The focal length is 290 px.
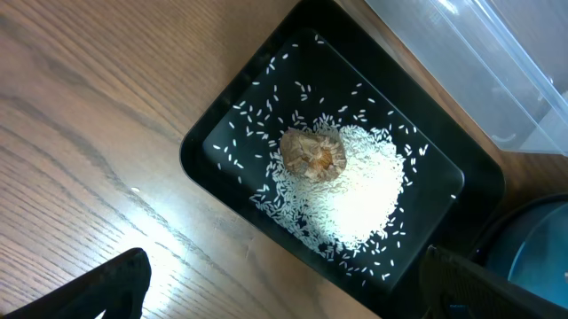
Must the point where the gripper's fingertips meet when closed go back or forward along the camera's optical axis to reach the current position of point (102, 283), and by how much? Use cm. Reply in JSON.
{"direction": "back", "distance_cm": 2.4}

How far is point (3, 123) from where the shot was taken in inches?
8.92

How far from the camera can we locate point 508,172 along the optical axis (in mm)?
338

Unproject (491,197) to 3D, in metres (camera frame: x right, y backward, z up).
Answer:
(0.209, -0.290, -0.038)

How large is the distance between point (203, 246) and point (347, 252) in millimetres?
141

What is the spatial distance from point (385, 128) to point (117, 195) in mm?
258

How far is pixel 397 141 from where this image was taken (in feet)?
0.978

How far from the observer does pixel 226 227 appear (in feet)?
0.873

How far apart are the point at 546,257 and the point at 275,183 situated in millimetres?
287

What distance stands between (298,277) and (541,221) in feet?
0.847

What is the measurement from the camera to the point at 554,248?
0.294m

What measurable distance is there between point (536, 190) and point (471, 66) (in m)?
0.204

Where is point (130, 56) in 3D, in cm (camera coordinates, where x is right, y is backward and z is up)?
(-13.3, -24.3, 8.8)

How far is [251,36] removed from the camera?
265mm

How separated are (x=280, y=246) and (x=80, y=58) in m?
0.238

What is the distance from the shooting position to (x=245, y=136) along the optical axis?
0.263 m

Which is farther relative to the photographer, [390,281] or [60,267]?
[390,281]

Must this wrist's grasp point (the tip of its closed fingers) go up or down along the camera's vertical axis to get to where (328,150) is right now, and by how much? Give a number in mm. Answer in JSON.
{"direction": "up", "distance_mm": 43}

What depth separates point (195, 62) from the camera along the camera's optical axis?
255 millimetres

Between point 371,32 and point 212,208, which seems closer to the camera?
point 212,208

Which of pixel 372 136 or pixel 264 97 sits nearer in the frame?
pixel 264 97

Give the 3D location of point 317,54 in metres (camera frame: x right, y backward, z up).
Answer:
(0.030, -0.275, 0.101)

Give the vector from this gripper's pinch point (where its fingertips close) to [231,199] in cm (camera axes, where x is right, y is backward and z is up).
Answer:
(-4.8, -16.0, -0.2)

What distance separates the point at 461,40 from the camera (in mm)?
246

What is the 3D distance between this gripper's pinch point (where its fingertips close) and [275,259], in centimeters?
19.3
